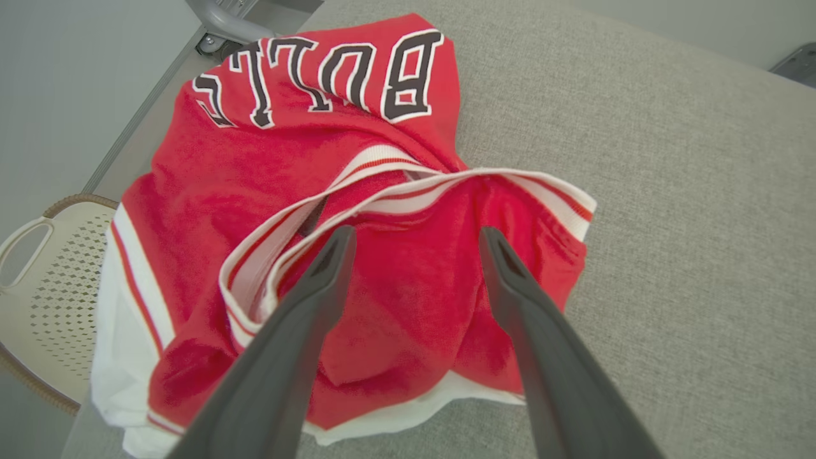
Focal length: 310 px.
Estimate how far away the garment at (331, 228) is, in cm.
15.5
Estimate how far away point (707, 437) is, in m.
0.134
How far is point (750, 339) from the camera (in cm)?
14.5
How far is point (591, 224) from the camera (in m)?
0.168
